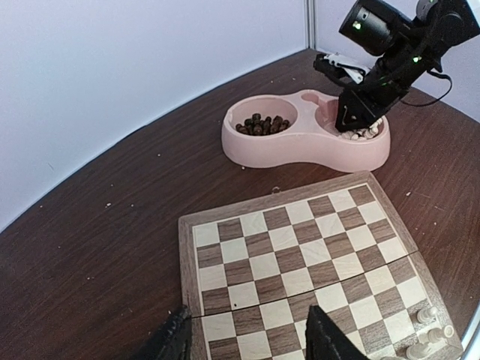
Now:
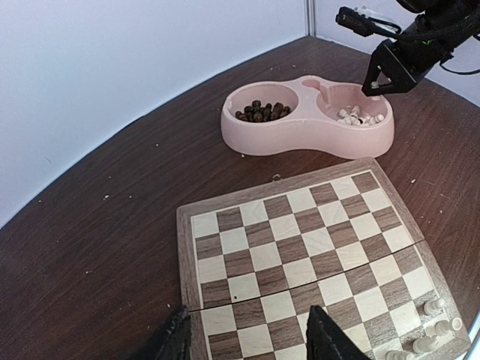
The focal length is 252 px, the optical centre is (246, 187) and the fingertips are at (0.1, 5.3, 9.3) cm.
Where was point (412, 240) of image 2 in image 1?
[406, 251]
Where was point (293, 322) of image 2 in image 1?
[291, 329]
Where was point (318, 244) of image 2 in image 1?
[315, 254]
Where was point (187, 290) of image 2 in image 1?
[188, 297]
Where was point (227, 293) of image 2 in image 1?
[227, 301]
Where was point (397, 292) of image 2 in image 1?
[391, 301]
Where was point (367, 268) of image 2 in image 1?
[363, 277]
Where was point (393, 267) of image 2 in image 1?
[387, 277]
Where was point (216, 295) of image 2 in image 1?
[216, 303]
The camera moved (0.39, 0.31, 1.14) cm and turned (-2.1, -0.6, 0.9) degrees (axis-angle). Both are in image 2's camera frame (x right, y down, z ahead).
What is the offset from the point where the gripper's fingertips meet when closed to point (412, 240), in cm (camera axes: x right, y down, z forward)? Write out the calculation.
In image 1: (406, 251)
Lens distortion: too large to triangulate
Estimated depth: about 24.7 cm
Right of the camera: about 19.4 cm
Down from the camera: about 6.1 cm
From the fingertips = (right, down, depth) - fingertips = (19.4, 6.1, 24.7) - (0.1, 5.3, 9.3) = (19.3, 0.8, 15.4) cm
Would closing now pinch that exact spot? no
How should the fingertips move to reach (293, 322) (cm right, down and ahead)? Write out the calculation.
In image 1: (291, 329)
Lens distortion: too large to triangulate
Estimated depth: about 22.1 cm
Right of the camera: about 4.6 cm
Down from the camera: about 13.3 cm
From the fingertips = (right, down, depth) - fingertips = (4.6, 13.3, 22.1) - (0.1, 5.3, 9.3) = (4.5, 8.0, 12.8) cm
Would closing now pinch that exact spot? no
